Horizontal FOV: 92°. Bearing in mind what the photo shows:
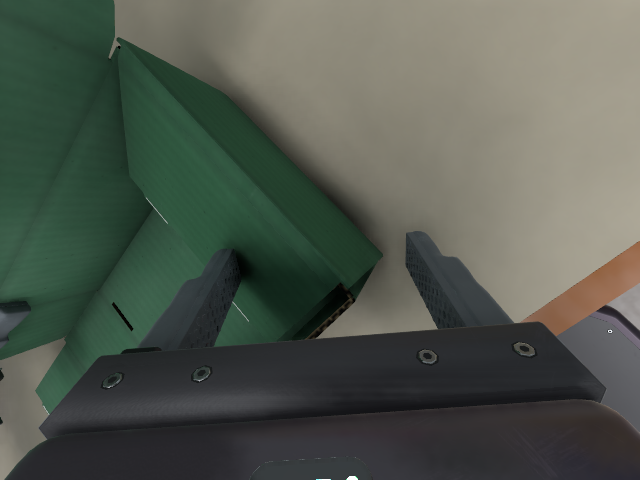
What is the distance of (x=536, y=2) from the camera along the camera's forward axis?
161 millimetres

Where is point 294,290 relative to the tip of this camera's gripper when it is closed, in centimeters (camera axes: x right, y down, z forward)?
(-1.2, 1.5, -2.1)

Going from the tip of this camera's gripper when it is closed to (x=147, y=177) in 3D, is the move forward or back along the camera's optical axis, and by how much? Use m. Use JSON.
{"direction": "forward", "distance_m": 0.031}

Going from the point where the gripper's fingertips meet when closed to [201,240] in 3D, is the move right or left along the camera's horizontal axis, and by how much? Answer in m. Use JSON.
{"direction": "left", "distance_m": 0.071}

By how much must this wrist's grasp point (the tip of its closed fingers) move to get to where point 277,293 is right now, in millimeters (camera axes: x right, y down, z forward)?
(-22, 18, -9)

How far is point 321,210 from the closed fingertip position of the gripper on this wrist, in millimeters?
27

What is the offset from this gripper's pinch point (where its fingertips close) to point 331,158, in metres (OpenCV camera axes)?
(0.007, -0.064, 0.045)

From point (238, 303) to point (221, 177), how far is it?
0.273 ft

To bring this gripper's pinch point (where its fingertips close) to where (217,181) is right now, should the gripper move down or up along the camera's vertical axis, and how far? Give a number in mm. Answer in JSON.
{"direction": "up", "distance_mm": 36}

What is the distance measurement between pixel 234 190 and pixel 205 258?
70 millimetres

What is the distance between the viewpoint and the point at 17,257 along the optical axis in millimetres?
203

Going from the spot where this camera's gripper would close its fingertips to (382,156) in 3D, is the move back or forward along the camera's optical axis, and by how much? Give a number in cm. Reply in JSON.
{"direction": "forward", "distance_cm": 3.3}

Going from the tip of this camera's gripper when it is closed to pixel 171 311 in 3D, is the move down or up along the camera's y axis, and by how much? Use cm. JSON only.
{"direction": "down", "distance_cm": 1.8}

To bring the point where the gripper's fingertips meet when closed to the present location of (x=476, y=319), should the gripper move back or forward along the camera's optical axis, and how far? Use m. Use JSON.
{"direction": "back", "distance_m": 0.070}

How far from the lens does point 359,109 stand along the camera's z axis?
7.83 inches

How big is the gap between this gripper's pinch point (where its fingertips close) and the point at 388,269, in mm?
60

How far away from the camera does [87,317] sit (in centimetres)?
30.9

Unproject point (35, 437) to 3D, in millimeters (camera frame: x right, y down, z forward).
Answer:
(-345, 240, 373)

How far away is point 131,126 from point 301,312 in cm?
14.5

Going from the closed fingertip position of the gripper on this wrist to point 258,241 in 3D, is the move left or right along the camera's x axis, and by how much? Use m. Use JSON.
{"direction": "left", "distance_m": 0.029}
